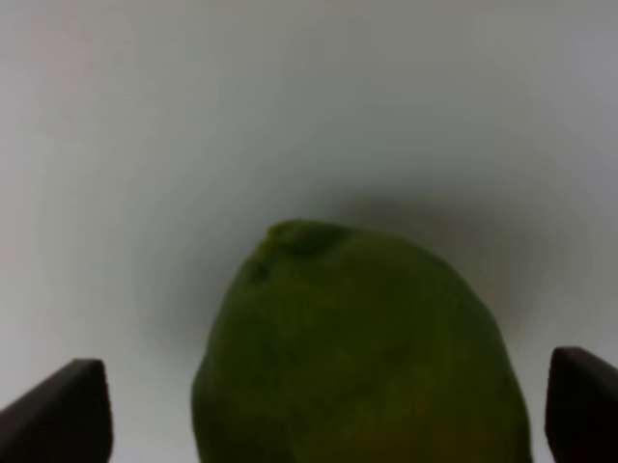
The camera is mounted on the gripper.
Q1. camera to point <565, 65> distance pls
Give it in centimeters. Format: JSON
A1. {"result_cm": 12.3}

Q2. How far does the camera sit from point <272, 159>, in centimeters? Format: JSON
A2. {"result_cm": 12.8}

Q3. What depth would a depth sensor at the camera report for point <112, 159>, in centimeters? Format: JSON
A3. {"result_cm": 12.8}

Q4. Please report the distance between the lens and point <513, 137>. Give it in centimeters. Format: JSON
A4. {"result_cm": 12.7}

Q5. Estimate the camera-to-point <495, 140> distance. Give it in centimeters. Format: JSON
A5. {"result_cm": 12.7}

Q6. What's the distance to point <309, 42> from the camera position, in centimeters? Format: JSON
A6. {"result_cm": 12.2}

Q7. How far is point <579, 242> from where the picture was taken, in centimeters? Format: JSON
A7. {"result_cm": 13.2}

